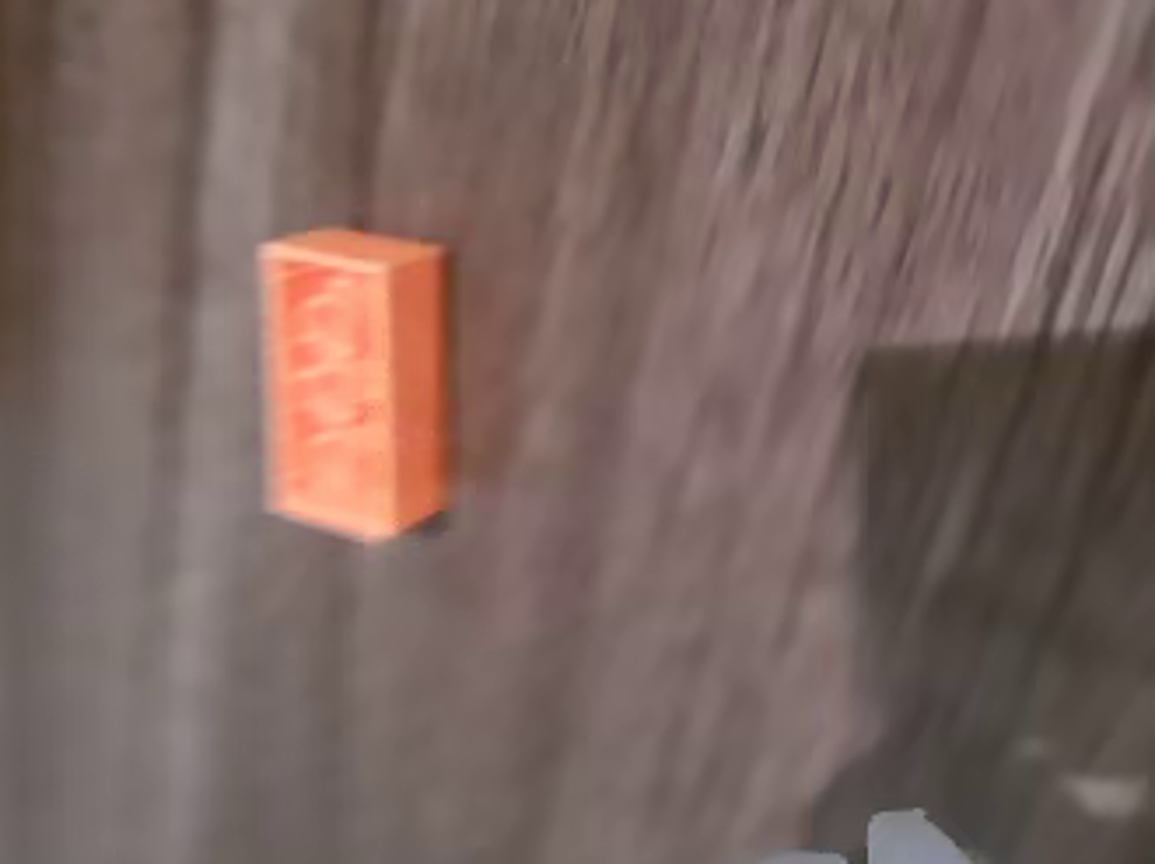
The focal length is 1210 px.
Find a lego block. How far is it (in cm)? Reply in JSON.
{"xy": [351, 383], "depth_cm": 13.7}
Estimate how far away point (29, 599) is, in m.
0.183
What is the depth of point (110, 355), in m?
0.164
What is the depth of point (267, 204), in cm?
14.8
